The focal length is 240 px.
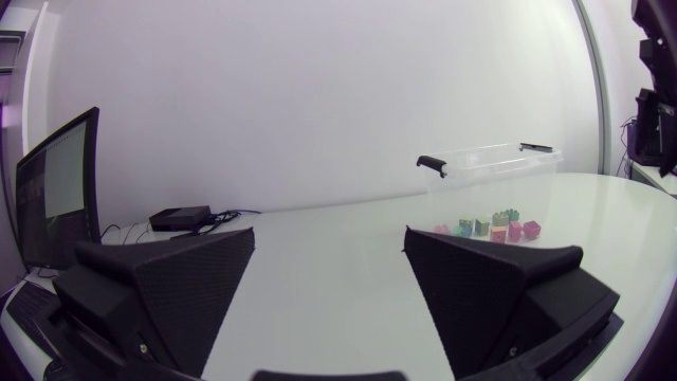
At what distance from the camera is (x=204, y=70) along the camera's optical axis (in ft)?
2.350

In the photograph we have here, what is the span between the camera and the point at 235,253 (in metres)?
0.085

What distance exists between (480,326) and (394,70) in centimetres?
77.0

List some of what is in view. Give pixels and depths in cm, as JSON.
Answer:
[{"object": "coloured bricks", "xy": [482, 227], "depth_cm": 33.6}, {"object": "container", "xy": [487, 174], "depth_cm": 30.0}]

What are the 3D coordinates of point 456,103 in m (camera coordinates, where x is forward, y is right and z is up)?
(0.711, 0.436, 0.236)

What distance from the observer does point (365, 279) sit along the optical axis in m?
0.377

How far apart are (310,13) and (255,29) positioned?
19.3 centimetres

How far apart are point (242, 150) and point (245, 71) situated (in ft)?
0.885

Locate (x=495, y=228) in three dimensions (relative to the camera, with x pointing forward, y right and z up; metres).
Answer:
(0.336, 0.290, -0.096)

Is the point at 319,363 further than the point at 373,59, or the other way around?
the point at 373,59

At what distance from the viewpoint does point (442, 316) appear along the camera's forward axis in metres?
0.068

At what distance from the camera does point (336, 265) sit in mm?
438

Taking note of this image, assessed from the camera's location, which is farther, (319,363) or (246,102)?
(246,102)

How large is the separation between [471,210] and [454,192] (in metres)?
0.043

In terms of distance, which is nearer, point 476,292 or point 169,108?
point 476,292

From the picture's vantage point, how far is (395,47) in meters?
0.684

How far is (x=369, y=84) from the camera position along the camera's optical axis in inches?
28.12

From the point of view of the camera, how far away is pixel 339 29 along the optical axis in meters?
0.679
